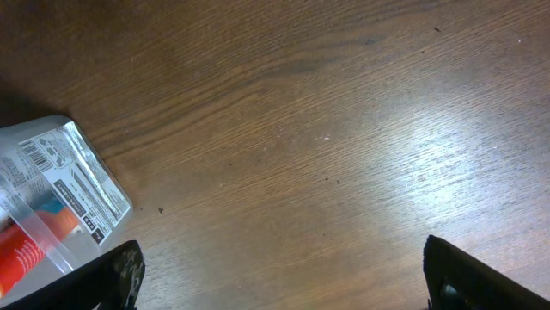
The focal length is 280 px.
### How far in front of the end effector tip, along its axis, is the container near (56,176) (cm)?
10.0

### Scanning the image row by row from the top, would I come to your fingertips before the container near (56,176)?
no

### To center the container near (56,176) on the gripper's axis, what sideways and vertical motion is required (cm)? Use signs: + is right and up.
(-15.5, -2.5)

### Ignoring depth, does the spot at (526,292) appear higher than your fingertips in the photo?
no

